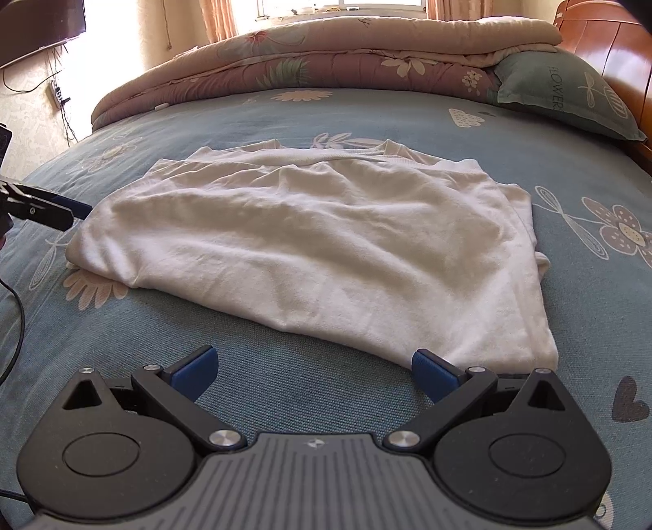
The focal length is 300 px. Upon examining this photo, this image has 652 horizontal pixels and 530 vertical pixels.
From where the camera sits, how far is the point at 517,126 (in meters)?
0.452

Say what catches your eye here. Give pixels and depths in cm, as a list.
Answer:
- folded quilt (346, 53): 68.1 cm

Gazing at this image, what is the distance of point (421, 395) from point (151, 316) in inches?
7.00

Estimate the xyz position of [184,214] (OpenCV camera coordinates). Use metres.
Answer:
(-0.125, -0.063, 0.267)

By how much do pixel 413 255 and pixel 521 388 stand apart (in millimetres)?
142

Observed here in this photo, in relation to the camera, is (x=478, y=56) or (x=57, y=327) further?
(x=478, y=56)

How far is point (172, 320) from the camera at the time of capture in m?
0.187

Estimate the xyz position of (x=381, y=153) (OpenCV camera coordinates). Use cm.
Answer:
(7.8, -15.1, 33.4)

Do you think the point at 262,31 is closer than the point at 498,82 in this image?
No

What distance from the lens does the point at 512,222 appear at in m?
0.202

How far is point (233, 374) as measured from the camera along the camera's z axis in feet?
0.513

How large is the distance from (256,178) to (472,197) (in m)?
0.212

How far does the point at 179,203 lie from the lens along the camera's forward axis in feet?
0.890

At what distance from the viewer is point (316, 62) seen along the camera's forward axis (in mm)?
703

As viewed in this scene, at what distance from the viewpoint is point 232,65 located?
30.56 inches

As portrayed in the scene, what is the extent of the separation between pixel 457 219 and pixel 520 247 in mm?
56

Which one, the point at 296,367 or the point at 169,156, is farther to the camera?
the point at 169,156

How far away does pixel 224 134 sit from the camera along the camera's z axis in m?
0.473
